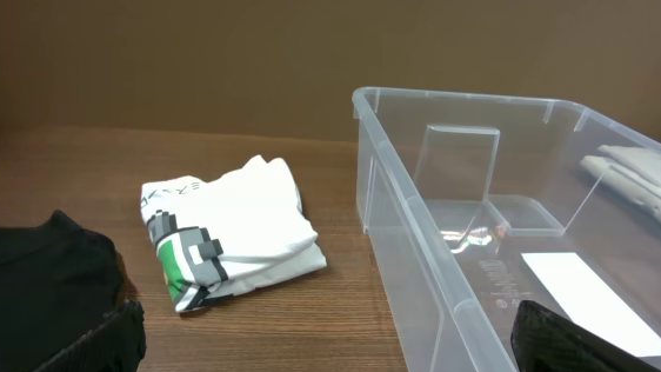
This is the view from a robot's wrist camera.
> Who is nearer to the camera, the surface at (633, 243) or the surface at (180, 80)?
The surface at (633, 243)
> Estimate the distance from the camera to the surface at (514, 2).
0.52 metres
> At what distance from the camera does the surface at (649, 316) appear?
0.34 metres
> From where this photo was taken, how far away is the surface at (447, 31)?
0.54 metres
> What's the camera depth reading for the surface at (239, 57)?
0.55 metres
